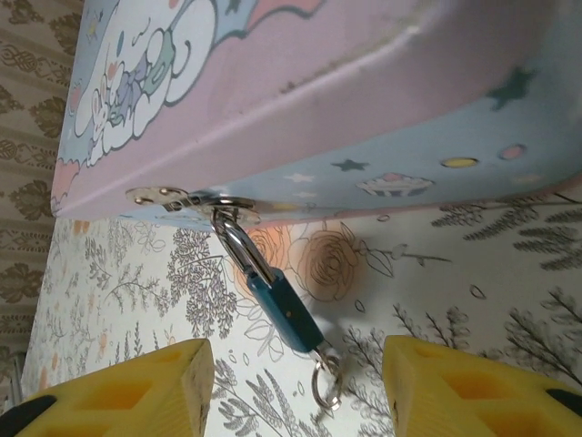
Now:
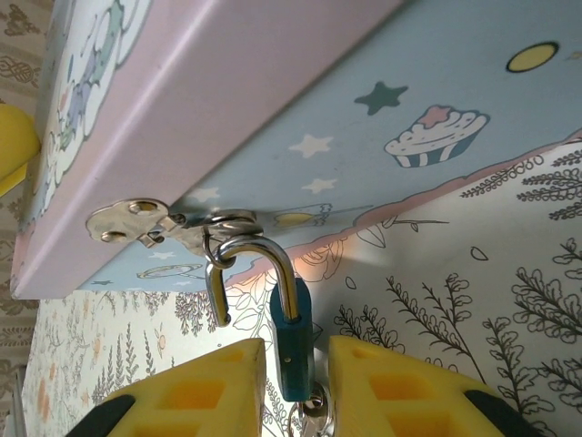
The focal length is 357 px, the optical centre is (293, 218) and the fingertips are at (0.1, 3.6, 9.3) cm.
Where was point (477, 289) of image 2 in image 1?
[475, 323]
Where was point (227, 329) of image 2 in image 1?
[238, 336]
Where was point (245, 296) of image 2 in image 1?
[257, 308]
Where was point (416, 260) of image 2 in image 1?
[422, 292]
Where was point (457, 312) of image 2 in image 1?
[456, 342]
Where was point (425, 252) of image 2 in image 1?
[429, 285]
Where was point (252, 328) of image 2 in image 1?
[263, 338]
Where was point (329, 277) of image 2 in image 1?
[340, 298]
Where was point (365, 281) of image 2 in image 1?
[373, 305]
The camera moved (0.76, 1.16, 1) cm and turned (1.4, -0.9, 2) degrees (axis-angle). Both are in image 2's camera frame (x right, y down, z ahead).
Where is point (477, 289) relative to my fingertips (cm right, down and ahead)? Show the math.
In image 1: (475, 323)
Lens distortion: small
Without the rotation = (475, 323) rotated by (-1.4, 0.9, -2) degrees = (487, 327)
Shift in y = 327 - 289 = 38 px
Pixels from centre = 327 - 218 = 109 px
Depth = (focal length * move down - pixels from centre * move ahead) / shift = (357 * 1.16 - 109 * 1) / 38 = (414.12 - 109) / 38 = 305.12 / 38 = 8.0 cm
Right of the camera = (x - centre x) * depth / focal length = (477 - 293) * 8.0 / 357 = 4.1 cm
Down from the camera = (y - centre y) * depth / focal length = (289 - 218) * 8.0 / 357 = 1.6 cm
Offset = (right, down, depth) - fingertips = (4.1, 1.6, 8.0) - (0.1, 3.6, 9.3) = (4.0, -2.0, -1.3) cm
Is that point where the fingertips would close? no
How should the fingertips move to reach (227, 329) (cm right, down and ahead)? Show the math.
In image 1: (238, 336)
Lens distortion: small
Without the rotation = (238, 336) rotated by (-1.4, 0.9, -2) degrees = (248, 347)
Shift in x = 248 - 227 = 21 px
Pixels from centre = 248 - 293 = -45 px
Depth = (focal length * move right - pixels from centre * move ahead) / shift = (357 * 0.76 - (-45) * 1) / 21 = (271.32 - (-45)) / 21 = 316.32 / 21 = 15.1 cm
Right of the camera = (x - centre x) * depth / focal length = (227 - 293) * 15.1 / 357 = -2.8 cm
Down from the camera = (y - centre y) * depth / focal length = (329 - 218) * 15.1 / 357 = 4.7 cm
Offset = (right, down, depth) - fingertips = (-2.8, 4.7, 15.1) - (0.1, 3.6, 9.3) = (-2.9, 1.1, 5.8) cm
Is that point where the fingertips would close? no
